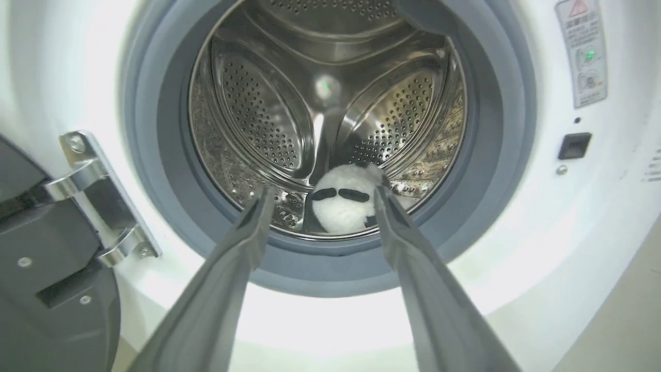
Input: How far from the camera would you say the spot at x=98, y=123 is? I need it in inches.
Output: approx. 7.9 inches
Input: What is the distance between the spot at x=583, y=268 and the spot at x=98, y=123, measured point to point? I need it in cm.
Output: approx. 47.7 centimeters
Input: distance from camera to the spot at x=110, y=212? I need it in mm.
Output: approx. 241 millimeters
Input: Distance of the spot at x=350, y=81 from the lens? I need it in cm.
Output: approx. 53.8 centimeters
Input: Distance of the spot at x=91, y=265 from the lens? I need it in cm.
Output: approx. 22.0 centimeters
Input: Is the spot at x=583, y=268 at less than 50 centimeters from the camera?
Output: yes
